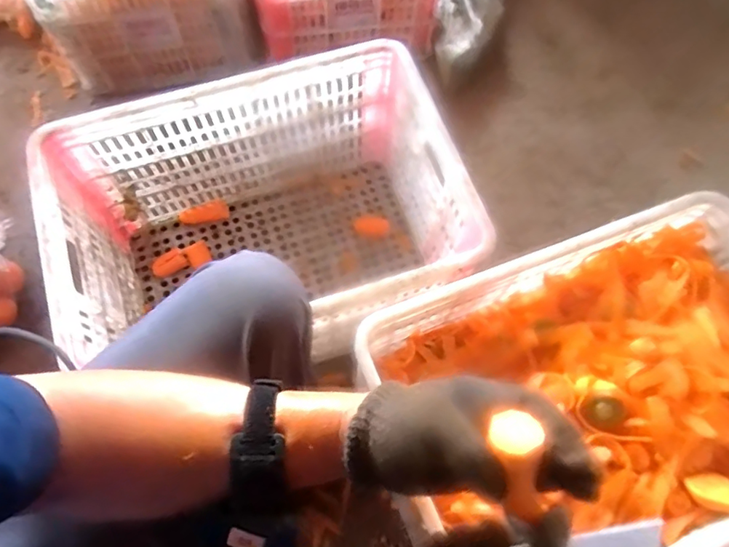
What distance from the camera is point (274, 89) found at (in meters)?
0.745

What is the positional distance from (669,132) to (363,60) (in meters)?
0.727

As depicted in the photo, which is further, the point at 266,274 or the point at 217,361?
the point at 266,274

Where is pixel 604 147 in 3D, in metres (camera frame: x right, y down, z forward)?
(0.493, -0.260, 1.080)

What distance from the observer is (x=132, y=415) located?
0.338 meters

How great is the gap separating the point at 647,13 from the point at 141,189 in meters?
1.197

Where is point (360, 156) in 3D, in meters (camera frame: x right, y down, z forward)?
(-0.007, -0.212, 0.954)

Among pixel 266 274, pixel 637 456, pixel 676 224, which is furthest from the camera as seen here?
pixel 676 224

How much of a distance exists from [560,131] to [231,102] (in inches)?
27.05

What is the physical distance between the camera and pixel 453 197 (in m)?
0.685

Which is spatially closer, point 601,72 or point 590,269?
point 590,269

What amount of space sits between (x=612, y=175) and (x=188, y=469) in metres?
0.973

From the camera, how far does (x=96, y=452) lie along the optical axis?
1.080 feet

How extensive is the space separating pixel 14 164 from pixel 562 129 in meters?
1.069

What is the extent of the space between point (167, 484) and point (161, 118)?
1.746 ft

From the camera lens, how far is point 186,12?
0.952 meters

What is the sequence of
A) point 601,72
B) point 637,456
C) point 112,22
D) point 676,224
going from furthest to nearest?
point 601,72 > point 112,22 > point 676,224 > point 637,456

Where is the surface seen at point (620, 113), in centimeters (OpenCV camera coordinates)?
(55.0, -34.4, 112.9)

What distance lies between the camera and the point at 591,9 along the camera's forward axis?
121.1 cm

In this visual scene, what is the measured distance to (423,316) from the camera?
0.644 meters

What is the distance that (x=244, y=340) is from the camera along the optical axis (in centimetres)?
41.8

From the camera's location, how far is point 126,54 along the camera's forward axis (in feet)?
3.203

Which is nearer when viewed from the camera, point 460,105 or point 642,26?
point 460,105
